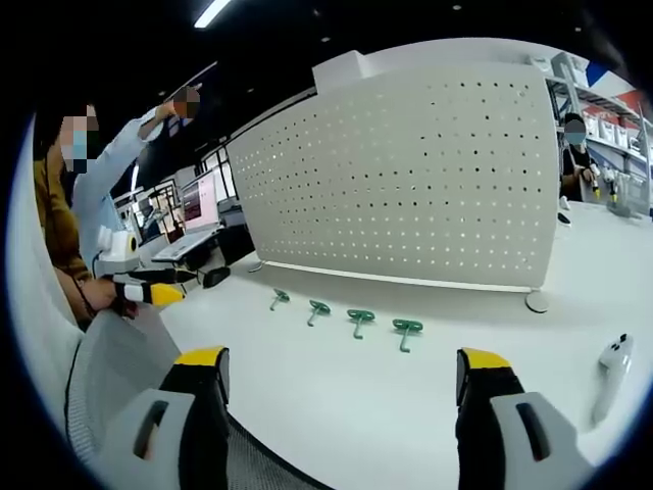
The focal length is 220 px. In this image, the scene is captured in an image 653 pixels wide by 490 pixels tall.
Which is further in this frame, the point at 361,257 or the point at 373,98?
the point at 361,257

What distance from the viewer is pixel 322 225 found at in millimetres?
444

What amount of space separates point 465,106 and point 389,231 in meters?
0.247

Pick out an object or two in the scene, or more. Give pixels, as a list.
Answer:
- light blue sleeve (112,175)
- white handheld controller (612,363)

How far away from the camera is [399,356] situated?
0.816 feet

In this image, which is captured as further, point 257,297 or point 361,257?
point 257,297

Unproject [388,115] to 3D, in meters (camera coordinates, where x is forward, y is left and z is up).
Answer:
(0.279, -0.076, 0.207)

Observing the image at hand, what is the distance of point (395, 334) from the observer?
288mm

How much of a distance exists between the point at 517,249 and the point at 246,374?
45.9 cm

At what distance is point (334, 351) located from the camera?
0.281 meters

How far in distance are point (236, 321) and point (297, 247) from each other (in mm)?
226

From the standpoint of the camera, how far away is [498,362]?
0.070 m

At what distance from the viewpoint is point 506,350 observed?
7.66 inches

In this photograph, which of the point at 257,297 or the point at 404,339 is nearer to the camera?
the point at 404,339

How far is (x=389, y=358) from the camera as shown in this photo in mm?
250

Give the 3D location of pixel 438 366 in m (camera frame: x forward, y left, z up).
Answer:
(0.216, -0.122, -0.143)

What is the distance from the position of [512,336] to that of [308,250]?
17.45 inches

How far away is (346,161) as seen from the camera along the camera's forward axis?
1.160ft
